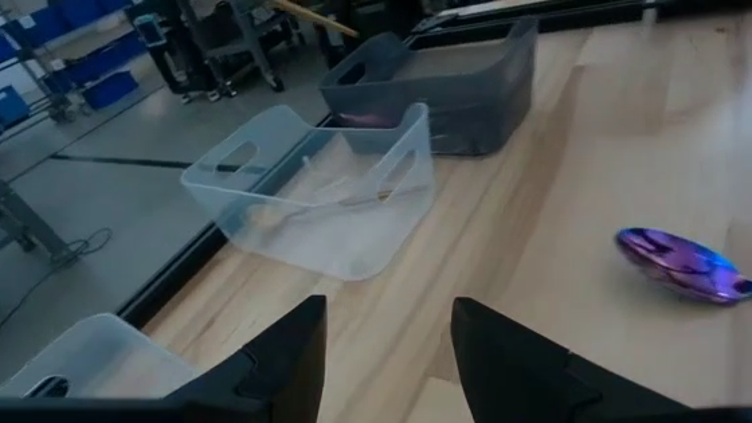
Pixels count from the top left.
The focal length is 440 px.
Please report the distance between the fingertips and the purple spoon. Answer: 20.5 cm
